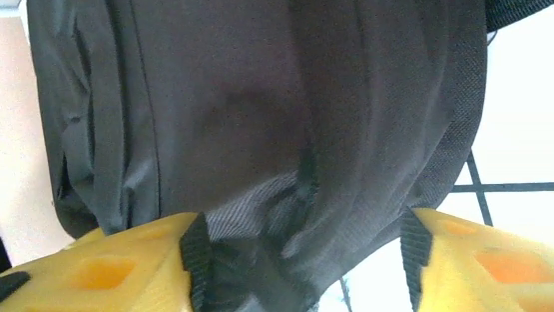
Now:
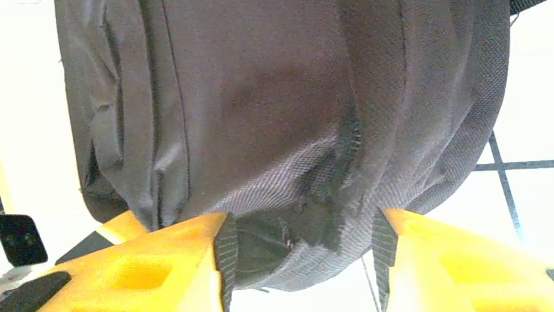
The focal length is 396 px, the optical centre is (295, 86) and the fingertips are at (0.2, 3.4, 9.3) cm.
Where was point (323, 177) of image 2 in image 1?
[286, 215]
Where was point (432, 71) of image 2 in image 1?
[401, 99]
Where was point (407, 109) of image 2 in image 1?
[373, 145]
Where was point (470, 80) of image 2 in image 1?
[445, 102]
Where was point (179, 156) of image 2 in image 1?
[149, 174]
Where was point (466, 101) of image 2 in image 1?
[441, 123]
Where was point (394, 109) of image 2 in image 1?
[358, 147]
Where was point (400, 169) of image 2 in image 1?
[369, 206]
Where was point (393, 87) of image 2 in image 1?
[356, 124]
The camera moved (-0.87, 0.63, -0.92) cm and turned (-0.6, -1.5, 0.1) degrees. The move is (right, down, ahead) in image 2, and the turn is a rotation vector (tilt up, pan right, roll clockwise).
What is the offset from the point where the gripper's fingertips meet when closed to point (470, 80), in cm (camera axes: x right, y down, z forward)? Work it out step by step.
In image 1: (445, 102)
Lens distortion: small
Corrected for the turn = (445, 102) rotated by (0.6, 1.5, -0.1) degrees = (457, 98)
Parallax in y = 98 − 80 = 18 px
Pixels from centre = 98 − 86 = 12 px
Depth = (focal length × move down − pixels from centre × move ahead) ÷ parallax = (396 × 0.63 − 12 × (-0.92)) ÷ 18 = (249.48 − (-11.04)) ÷ 18 = 260.52 ÷ 18 = 14.5 cm
Right of the camera = (x − centre x) × depth ÷ focal length = (470 − 295) × 14.5 ÷ 396 = 6.4 cm
Down from the camera = (y − centre y) × depth ÷ focal length = (80 − 86) × 14.5 ÷ 396 = -0.2 cm
Offset = (right, down, depth) − fingertips = (6.4, -0.2, 14.5) − (0.2, 3.4, 9.3) = (6.2, -3.6, 5.2) cm
Would closing now pinch that exact spot? no
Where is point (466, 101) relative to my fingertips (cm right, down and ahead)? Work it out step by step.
In image 1: (441, 123)
Lens distortion: small
Corrected for the turn = (441, 123) rotated by (0.6, 1.5, -0.1) degrees = (453, 119)
Parallax in y = 119 − 101 = 18 px
Pixels from centre = 119 − 86 = 33 px
Depth = (focal length × move down − pixels from centre × move ahead) ÷ parallax = (396 × 0.63 − 33 × (-0.92)) ÷ 18 = (249.48 − (-30.36)) ÷ 18 = 279.84 ÷ 18 = 15.5 cm
Right of the camera = (x − centre x) × depth ÷ focal length = (466 − 295) × 15.5 ÷ 396 = 6.7 cm
Down from the camera = (y − centre y) × depth ÷ focal length = (101 − 86) × 15.5 ÷ 396 = 0.6 cm
Offset = (right, down, depth) − fingertips = (6.7, 0.6, 15.5) − (0.2, 3.4, 9.3) = (6.5, -2.8, 6.2) cm
Would closing now pinch that exact spot? no
